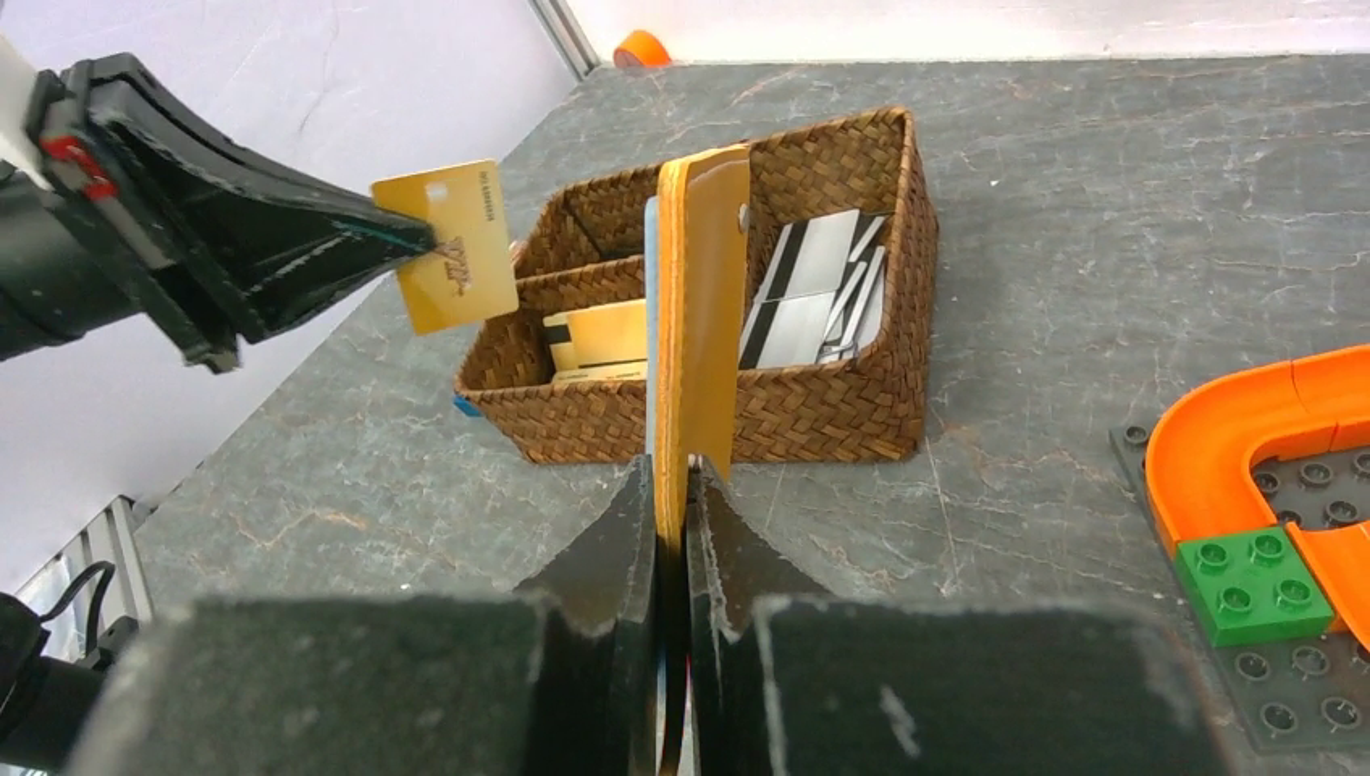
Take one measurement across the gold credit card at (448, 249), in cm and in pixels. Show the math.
Actual size ≈ 7.3 cm
Opposite edges: (433, 171), (463, 323)
Size in pixels = √((463 − 433)² + (323 − 171)²) = 155 px
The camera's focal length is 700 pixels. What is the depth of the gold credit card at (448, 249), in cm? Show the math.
Distance = focal length × actual size / size in pixels = 700 × 7.3 / 155 = 33.0 cm
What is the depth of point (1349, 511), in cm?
24.2
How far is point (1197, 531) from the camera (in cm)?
25.1
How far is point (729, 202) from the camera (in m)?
0.119
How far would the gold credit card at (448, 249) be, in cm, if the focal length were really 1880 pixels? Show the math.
Distance = focal length × actual size / size in pixels = 1880 × 7.3 / 155 = 88.5 cm
